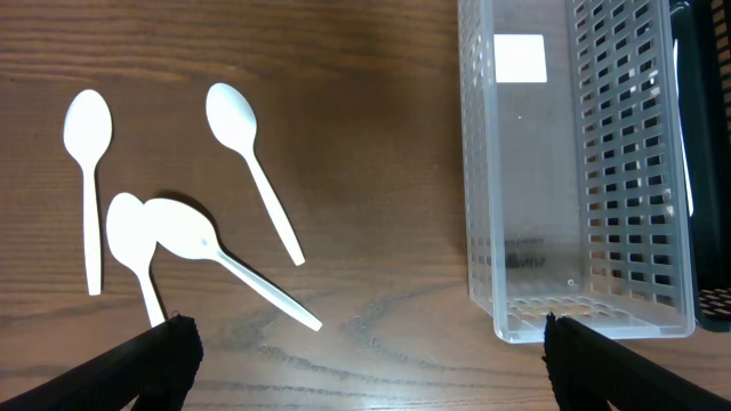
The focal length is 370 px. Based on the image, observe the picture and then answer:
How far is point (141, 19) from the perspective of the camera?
0.313 meters

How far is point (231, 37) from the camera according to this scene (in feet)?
1.041

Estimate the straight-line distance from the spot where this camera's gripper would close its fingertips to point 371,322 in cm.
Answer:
22.0

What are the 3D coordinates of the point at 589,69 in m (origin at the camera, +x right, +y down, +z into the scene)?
(0.188, -0.116, 0.312)

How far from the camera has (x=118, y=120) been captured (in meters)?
0.305

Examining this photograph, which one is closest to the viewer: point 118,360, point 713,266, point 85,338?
point 118,360

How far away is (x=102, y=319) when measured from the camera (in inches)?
11.50

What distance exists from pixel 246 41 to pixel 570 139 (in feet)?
0.974

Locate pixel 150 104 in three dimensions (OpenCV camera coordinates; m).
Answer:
(-0.183, -0.085, 0.308)

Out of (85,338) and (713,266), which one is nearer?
(85,338)

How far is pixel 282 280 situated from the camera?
30.4 cm

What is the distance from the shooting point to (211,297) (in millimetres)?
299

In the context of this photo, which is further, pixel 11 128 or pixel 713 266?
pixel 713 266

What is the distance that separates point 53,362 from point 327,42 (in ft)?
1.116

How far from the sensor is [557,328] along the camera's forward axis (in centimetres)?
9.0

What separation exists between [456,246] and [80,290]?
1.008ft

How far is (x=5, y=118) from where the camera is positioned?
29.9 cm

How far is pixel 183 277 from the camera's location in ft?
0.980

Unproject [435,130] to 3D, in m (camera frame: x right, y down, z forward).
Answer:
(0.059, -0.065, 0.323)

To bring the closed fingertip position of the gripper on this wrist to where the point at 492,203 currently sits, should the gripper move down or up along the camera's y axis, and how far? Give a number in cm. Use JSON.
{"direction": "up", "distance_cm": 3.5}

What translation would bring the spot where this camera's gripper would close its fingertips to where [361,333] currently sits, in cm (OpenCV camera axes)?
(-0.5, 7.2, 21.0)

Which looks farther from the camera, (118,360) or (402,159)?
(402,159)

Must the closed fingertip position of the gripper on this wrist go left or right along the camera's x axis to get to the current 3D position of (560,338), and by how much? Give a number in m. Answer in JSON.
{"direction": "right", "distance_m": 0.047}

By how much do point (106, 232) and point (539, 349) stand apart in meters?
0.372

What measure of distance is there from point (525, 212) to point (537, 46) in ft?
0.498

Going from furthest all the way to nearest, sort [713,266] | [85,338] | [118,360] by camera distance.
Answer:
1. [713,266]
2. [85,338]
3. [118,360]

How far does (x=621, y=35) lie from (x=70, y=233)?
18.00 inches
